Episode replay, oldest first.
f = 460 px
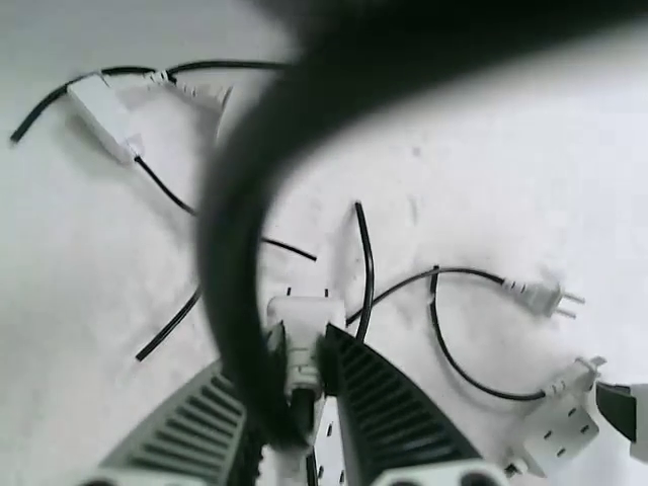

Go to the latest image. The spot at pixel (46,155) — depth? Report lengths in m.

0.300

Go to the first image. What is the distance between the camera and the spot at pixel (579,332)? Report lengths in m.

0.297

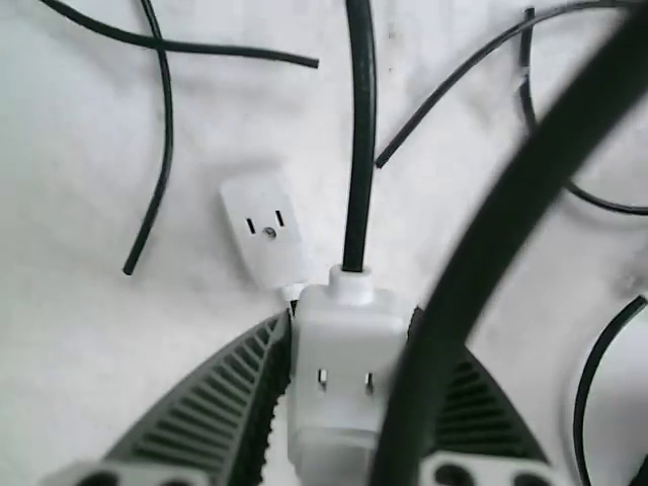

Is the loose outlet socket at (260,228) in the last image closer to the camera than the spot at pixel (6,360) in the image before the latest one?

Yes.

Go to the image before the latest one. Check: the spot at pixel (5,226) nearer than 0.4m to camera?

Yes.

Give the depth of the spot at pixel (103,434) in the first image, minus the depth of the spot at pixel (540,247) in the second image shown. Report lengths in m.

0.046

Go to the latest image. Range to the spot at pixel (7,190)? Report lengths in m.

0.210

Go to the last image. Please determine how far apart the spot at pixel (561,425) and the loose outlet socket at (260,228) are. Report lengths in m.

0.175

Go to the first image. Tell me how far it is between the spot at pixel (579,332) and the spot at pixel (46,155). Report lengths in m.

0.365

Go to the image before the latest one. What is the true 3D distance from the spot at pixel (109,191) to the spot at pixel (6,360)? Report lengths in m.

0.114

